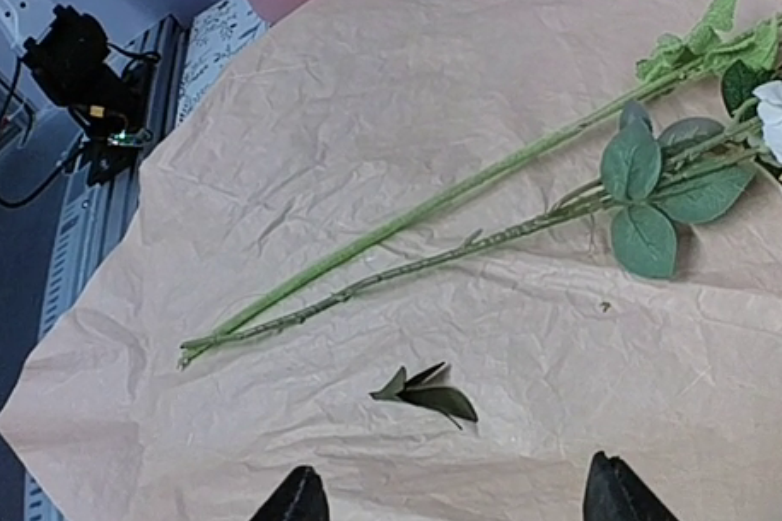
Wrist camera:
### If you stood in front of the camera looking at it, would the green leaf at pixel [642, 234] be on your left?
yes

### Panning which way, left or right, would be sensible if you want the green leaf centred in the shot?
right

